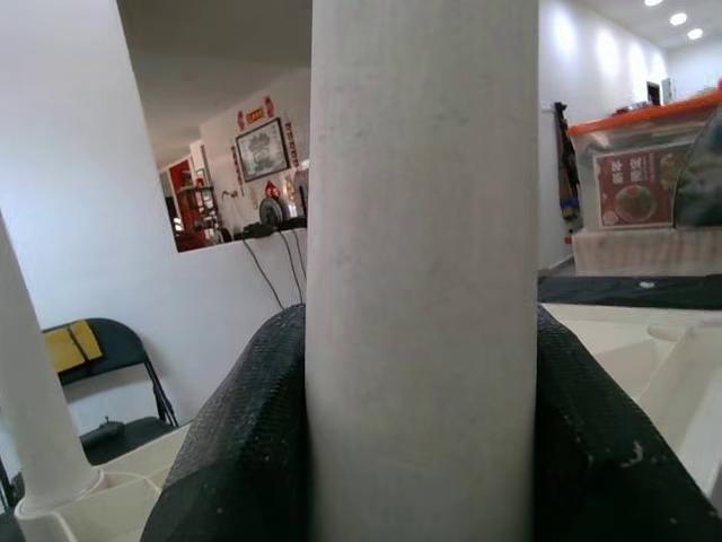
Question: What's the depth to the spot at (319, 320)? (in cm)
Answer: It's 6.2 centimetres away.

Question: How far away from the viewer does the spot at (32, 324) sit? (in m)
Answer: Around 0.399 metres.

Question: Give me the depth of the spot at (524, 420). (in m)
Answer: 0.061 metres or so.

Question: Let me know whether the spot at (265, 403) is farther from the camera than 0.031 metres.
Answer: yes

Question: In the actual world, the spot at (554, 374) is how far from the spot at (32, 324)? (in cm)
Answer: 46.2 centimetres or so.

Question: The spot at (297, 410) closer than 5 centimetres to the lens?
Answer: no

